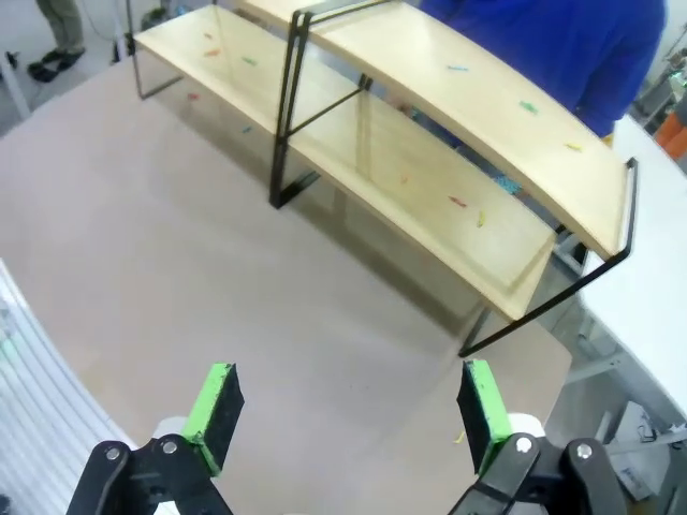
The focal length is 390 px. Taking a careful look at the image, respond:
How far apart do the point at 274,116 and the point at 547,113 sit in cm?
37.5

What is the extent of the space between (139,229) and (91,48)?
7.858 ft

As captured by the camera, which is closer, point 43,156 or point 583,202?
point 583,202

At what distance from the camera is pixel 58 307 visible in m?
0.497

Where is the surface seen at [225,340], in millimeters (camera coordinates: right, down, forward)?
(-171, 110, 540)

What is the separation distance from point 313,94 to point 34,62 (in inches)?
103.40

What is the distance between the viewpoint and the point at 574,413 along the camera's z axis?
146.3 cm

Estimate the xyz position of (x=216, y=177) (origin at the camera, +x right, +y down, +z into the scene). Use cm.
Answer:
(-22.8, -15.6, 65.7)

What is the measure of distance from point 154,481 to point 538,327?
70.7 cm

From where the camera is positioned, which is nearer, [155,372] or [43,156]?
[155,372]

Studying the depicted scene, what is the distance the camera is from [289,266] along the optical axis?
612 mm

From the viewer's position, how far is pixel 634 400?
1500 millimetres

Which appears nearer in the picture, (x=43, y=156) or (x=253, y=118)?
(x=253, y=118)

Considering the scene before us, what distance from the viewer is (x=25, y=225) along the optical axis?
533 millimetres

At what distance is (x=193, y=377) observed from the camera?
507mm

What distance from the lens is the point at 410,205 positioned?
509 millimetres

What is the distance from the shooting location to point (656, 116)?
2520 millimetres
